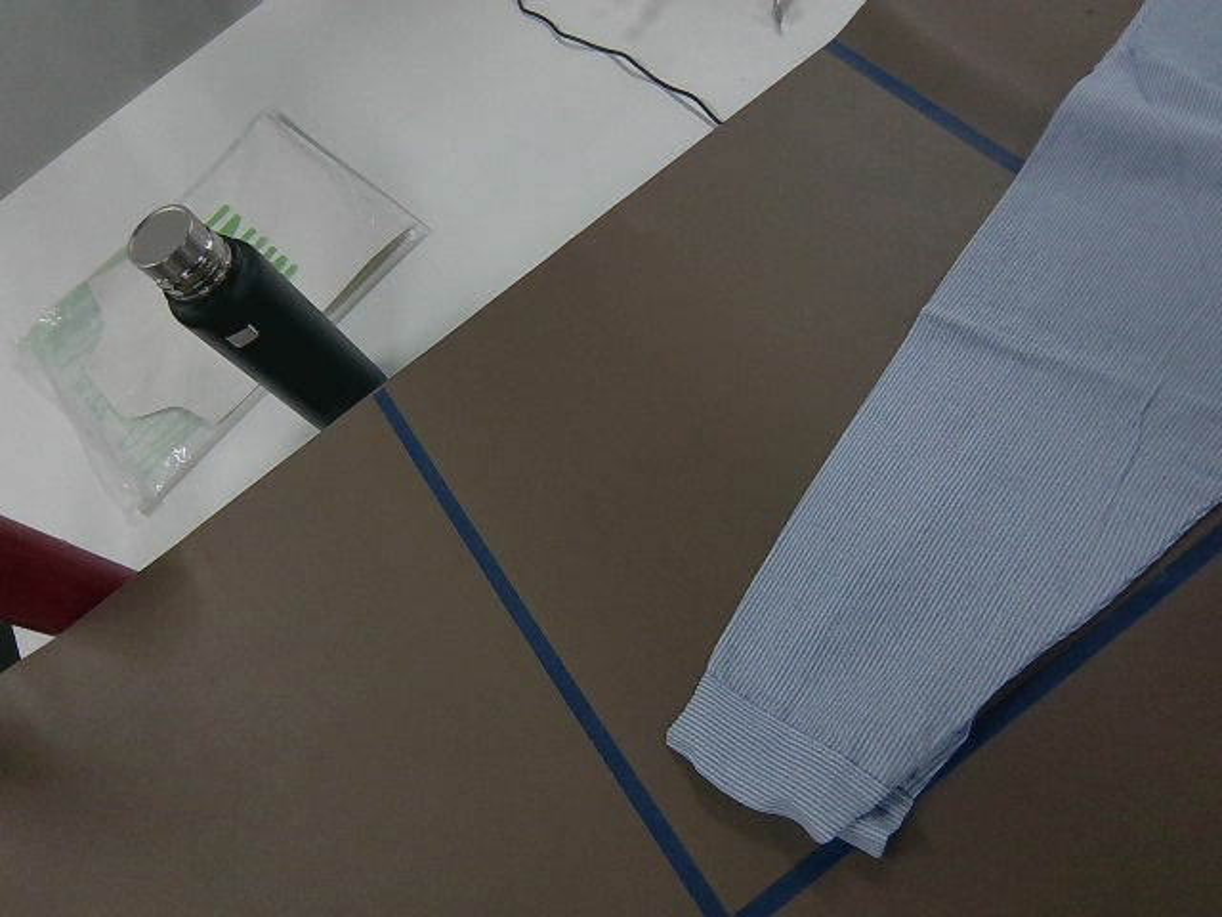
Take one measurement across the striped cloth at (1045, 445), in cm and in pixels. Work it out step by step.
Real size: about 16.9 cm
Edges: (901, 348), (1178, 536)
Size in the image = sqrt((1178 - 901)^2 + (536 - 348)^2) = 335 px
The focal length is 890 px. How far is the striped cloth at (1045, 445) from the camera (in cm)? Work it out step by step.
Depth = focal length * real size / size in the image = 890 * 16.9 / 335 = 44.9 cm
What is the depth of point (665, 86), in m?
0.802
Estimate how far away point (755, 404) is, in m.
0.525
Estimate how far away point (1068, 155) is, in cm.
53.1
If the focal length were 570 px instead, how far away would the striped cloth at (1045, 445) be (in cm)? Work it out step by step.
Depth = focal length * real size / size in the image = 570 * 16.9 / 335 = 28.8 cm
